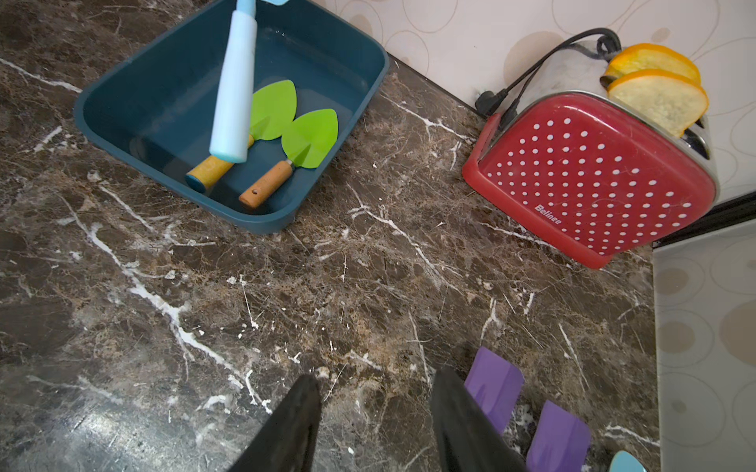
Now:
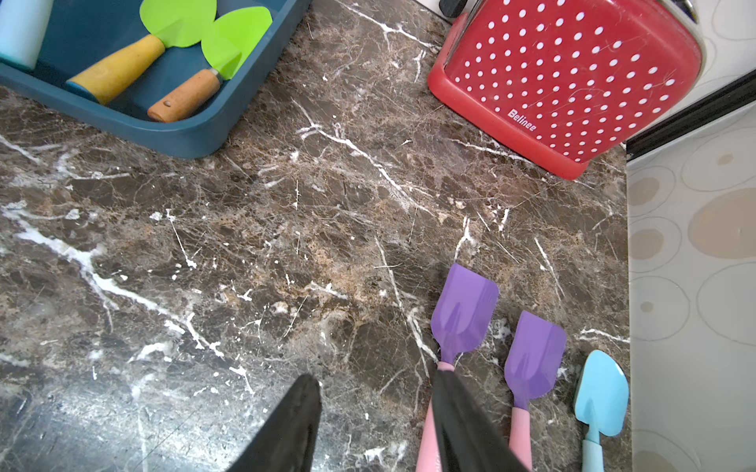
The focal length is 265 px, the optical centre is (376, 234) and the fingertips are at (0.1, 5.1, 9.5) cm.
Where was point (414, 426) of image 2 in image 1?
out of view
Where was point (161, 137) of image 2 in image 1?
[252, 225]
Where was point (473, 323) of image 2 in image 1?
[497, 407]
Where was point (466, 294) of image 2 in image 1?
[492, 376]
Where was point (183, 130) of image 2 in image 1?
[269, 221]
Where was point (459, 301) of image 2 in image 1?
[485, 383]
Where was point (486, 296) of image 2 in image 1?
[510, 381]
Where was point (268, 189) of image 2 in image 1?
[321, 261]
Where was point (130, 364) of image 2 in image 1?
[197, 412]
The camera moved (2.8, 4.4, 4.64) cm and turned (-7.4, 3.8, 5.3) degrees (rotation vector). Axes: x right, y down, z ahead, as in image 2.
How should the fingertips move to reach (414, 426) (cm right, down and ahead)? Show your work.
Match in image 1: out of view, so can't triangulate
Estimated depth ≈ 27.1 cm
Right of the camera ≈ 3.8 cm
Down from the camera ≈ 18.4 cm
From the fingertips = (right, down, depth) − fingertips = (3.8, 18.4, 27.1) − (0.1, 5.1, 9.5) = (3.7, 13.3, 17.6) cm
Between the fingers? no
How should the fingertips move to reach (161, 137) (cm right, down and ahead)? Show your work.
Match in image 1: (252, 225)
Lens distortion: small
Without the rotation = (252, 225) rotated by (7.4, -3.8, -5.3) degrees = (227, 202)
Parallax in x = 227 − 161 = 66 px
Pixels from centre = 227 − 376 = -149 px
Depth = (focal length × move right − pixels from centre × move ahead) ÷ parallax = (265 × 2.8 − (-149) × 4.64) ÷ 66 = (742 − (-691.36)) ÷ 66 = 1433.36 ÷ 66 = 21.7 cm
Right of the camera ≈ -17.7 cm
Down from the camera ≈ -7.5 cm
From the fingertips = (right, down, depth) − fingertips = (-17.7, -7.5, 21.7) − (0.1, 5.1, 9.5) = (-17.8, -12.6, 12.2) cm
Between the fingers? no
